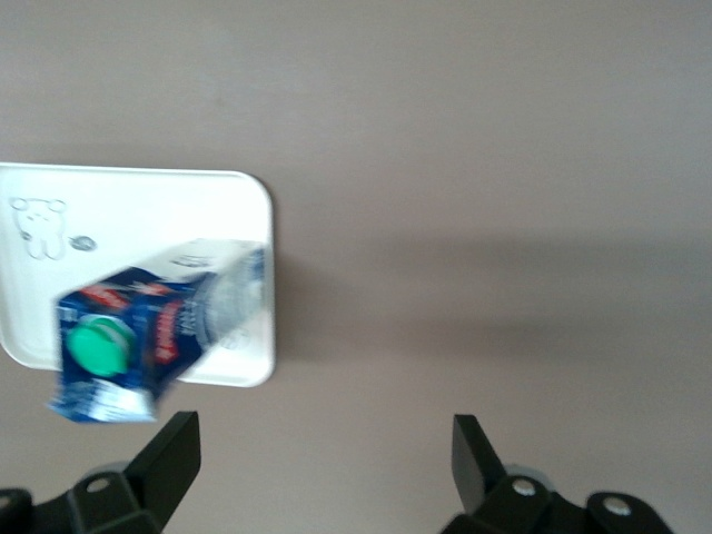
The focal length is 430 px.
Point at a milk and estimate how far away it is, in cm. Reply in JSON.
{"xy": [155, 323], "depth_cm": 25.7}
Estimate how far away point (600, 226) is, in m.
0.384
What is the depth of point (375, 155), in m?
0.392
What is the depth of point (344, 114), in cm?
38.6
